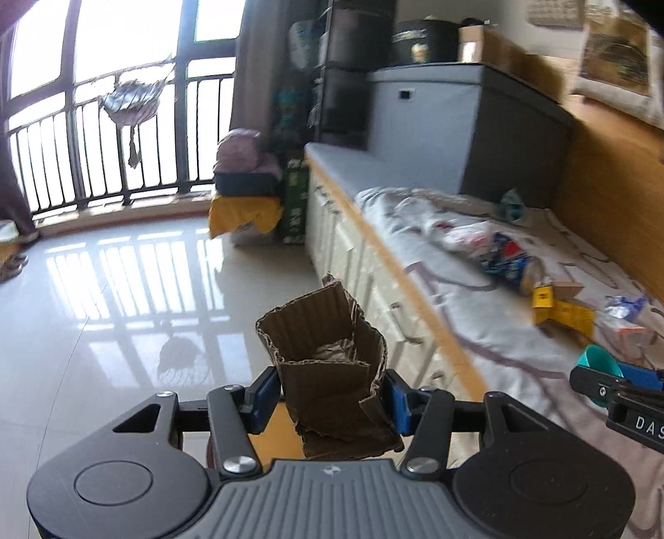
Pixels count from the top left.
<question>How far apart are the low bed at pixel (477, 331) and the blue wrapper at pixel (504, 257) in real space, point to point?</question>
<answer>Measured in 3D, the distance from the low bed at pixel (477, 331) to the blue wrapper at pixel (504, 257) is 15.9cm.</answer>
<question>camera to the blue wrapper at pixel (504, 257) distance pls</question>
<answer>Looking through the camera, the blue wrapper at pixel (504, 257) is about 39.5cm away.</answer>
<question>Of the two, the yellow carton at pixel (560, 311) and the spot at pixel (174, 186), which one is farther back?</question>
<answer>Depth comparison of the yellow carton at pixel (560, 311) and the spot at pixel (174, 186): the farther is the spot at pixel (174, 186).</answer>
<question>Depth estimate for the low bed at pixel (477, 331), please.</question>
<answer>The camera sees the low bed at pixel (477, 331) at a depth of 30.8cm.</answer>
